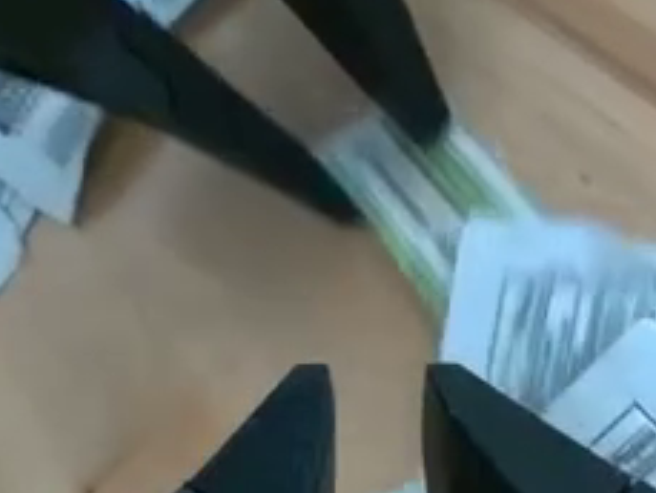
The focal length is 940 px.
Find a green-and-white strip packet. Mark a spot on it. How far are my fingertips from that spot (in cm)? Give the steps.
Where the fingertips would meet: pixel (398, 418), depth: about 10.9 cm
Green-and-white strip packet: pixel (416, 187), depth: about 16.4 cm
Ahead = object depth - fingertip depth = 16.4 - 10.9 = 5.5 cm
Right of the fingertips: about 0.8 cm
Down from the fingertips: about -3.1 cm
Distance = sqrt(ahead^2 + right^2 + down^2) = sqrt(5.5^2 + 0.8^2 + (-3.1)^2) = 6.4 cm
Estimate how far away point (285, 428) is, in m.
0.09
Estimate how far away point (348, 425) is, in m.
0.15
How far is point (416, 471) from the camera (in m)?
0.15
